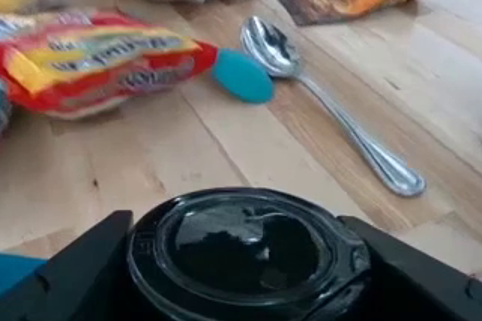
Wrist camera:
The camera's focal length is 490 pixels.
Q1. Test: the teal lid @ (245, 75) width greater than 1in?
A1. yep

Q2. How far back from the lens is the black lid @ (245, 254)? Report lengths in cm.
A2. about 8.6cm

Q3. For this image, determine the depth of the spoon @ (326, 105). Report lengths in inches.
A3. about 12.6in

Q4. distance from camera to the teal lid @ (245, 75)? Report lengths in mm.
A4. about 332mm

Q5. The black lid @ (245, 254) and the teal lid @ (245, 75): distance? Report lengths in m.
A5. about 0.257m

